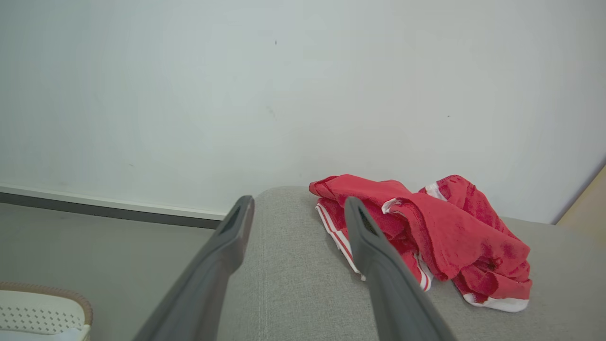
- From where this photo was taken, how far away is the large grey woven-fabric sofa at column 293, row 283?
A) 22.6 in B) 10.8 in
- B)
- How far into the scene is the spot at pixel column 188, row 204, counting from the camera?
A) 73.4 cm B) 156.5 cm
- A)
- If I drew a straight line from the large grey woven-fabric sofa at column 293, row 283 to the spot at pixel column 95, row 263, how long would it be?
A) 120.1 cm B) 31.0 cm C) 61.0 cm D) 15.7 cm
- C)
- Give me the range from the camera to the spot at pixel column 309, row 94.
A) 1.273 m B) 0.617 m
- B)
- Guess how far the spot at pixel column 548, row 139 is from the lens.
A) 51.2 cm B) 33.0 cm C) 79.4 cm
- C)
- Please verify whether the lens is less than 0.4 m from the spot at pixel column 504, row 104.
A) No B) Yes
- A)
